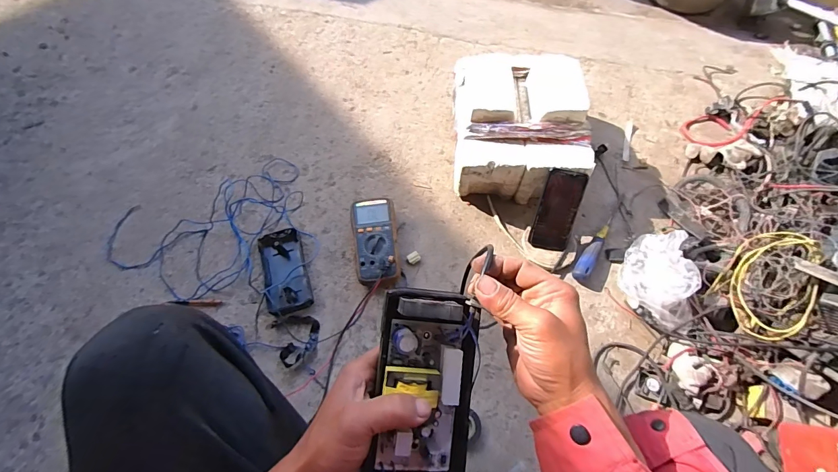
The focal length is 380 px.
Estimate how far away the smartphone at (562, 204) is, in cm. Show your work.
Opposite edges: (570, 170), (544, 249)
Physical size across the view ≈ 16.9 cm
Size in the image = √((570 - 544)² + (249 - 170)²) = 83 px
Distance from the camera = focal length × physical size / size in the image = 380 × 16.9 / 83 = 77.4 cm
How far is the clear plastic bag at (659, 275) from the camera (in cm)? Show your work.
Opposite edges: (679, 229), (679, 333)
Physical size across the view ≈ 20.3 cm
Size in the image = 333 - 229 = 104 px
Distance from the camera = focal length × physical size / size in the image = 380 × 20.3 / 104 = 74.2 cm
